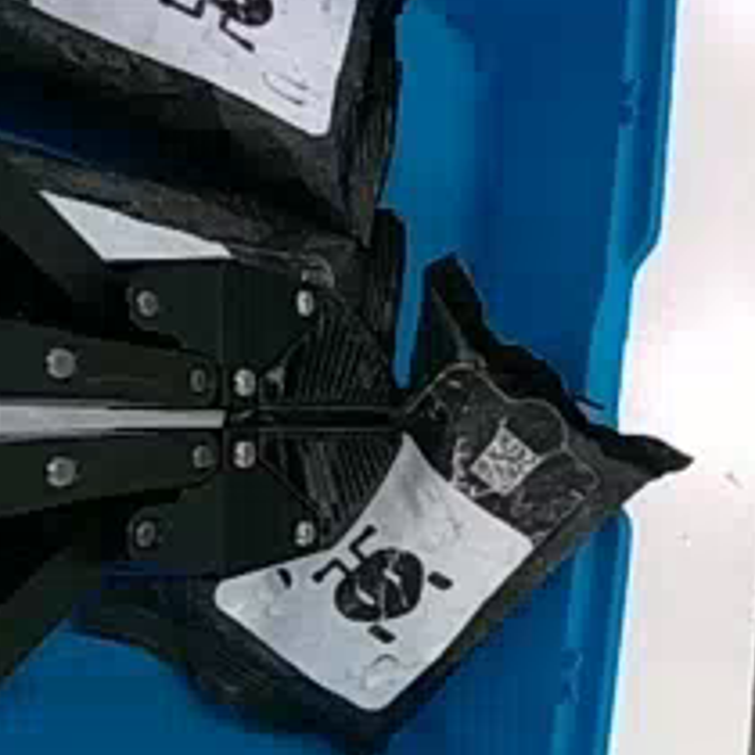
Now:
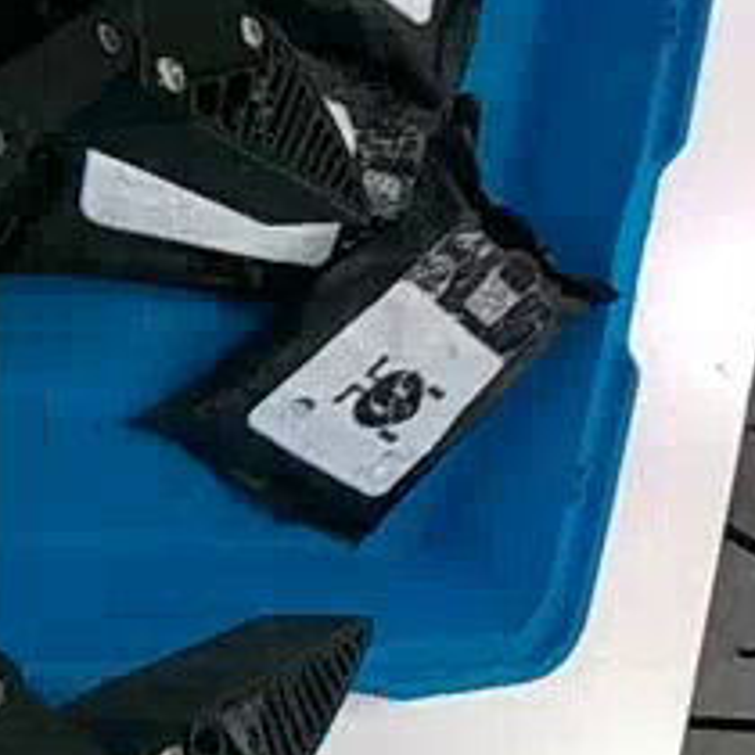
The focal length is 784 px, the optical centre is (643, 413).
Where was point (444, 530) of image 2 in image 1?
[411, 738]
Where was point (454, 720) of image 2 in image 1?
out of view
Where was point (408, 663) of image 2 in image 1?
out of view
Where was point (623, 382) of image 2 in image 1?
[612, 539]
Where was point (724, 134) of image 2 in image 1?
[706, 220]
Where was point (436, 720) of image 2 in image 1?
out of view
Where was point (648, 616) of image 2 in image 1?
out of view
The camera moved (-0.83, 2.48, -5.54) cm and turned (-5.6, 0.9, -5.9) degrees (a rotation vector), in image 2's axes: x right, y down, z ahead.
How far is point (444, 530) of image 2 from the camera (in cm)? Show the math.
Same point in image 1: (411, 738)
Lens distortion: small
Without the rotation = (411, 738) rotated by (5.6, -0.9, 5.9) degrees = (378, 628)
Shift in y = 628 − 530 = 98 px
Pixels from centre = 628 − 413 = 215 px
Depth = (focal length × move down − pixels from centre × move ahead) / shift = (784 × 2.48 − 215 × (-5.54)) / 98 = (1944.32 − (-1191.1)) / 98 = 3135.42 / 98 = 32.0 cm
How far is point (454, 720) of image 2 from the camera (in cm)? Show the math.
Same point in image 1: out of view, so can't triangulate
Depth by eye ≈ 34.4 cm
